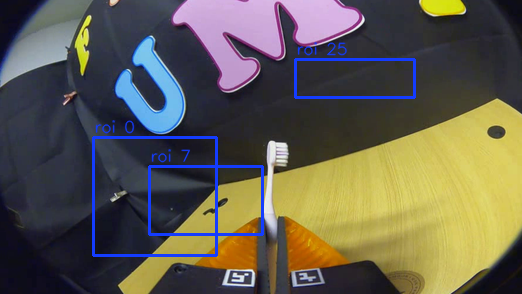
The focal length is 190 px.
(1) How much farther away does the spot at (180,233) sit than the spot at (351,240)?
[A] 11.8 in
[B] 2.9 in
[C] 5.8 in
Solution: [A] 11.8 in
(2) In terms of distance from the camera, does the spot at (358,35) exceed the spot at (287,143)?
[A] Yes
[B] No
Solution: [B] No
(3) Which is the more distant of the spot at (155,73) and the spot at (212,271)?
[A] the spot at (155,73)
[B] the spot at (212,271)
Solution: [A] the spot at (155,73)
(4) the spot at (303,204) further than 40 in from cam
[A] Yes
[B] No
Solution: [B] No
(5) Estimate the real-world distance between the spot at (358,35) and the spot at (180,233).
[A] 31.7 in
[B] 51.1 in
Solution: [A] 31.7 in
